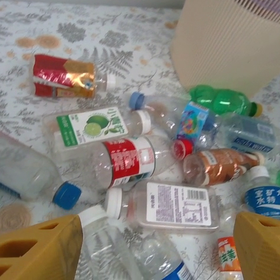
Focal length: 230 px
### Along the gripper's forward direction, how far do the fingertips have left to the white-labelled bottle at (174, 207)? I need it in inches. Just the number.
7

### Along the gripper's forward direction, how far do the fingertips have left to the green bottle at (221, 100)? I need it in inches. Just the number.
14

### how much do we shift the wrist sideways to center the fingers on the green bottle at (221, 100)
I need it in inches. Just the number. Use signs: + is right.
+5

### Where is the white-labelled bottle at (174, 207) left-right relative to the gripper fingers, and how far? I need it in inches. Just the number. Use signs: + is right.
+1

